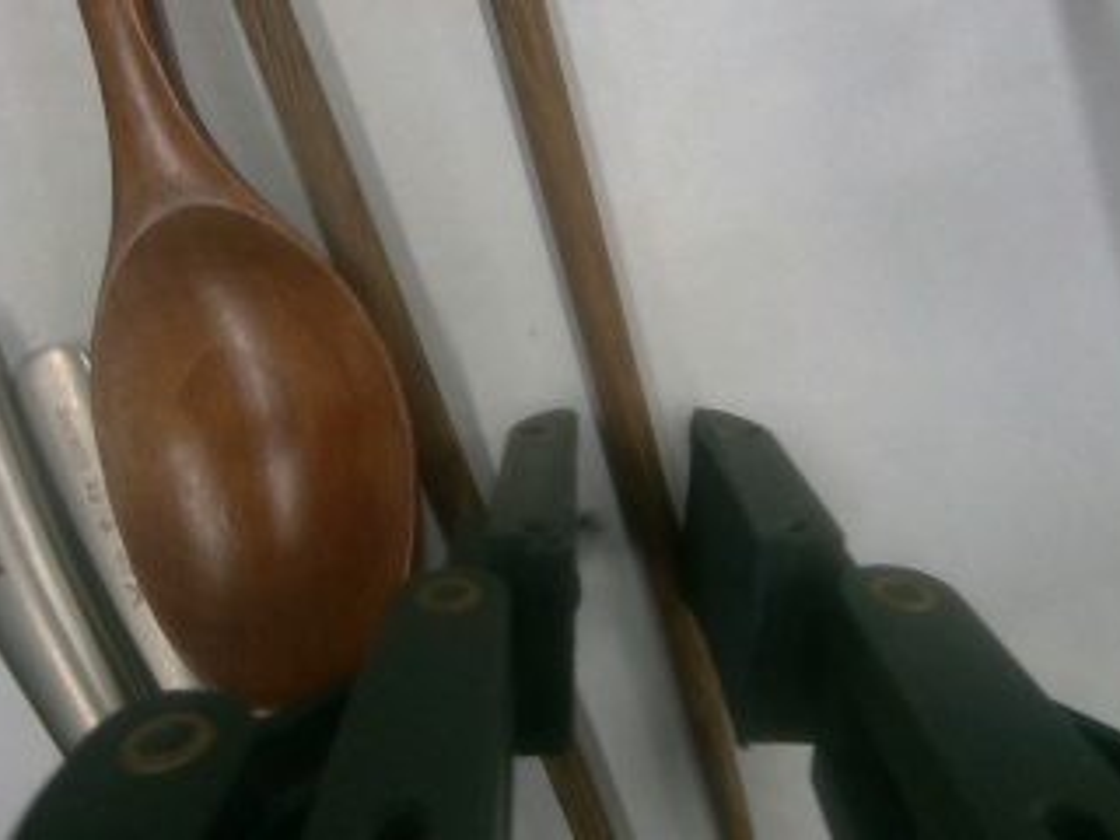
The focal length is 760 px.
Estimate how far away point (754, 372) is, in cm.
11.0
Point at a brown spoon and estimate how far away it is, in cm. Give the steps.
Location: (250, 414)
Edges: (91, 371), (365, 316)
Span in pixels = sqrt((365 - 91)^2 + (371 - 316)^2) = 279 px
Real span ≈ 3.4 cm
Depth = focal length * real span / span in pixels = 760 * 3.4 / 279 = 9.3 cm
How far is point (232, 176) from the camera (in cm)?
9.7
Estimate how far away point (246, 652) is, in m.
0.090
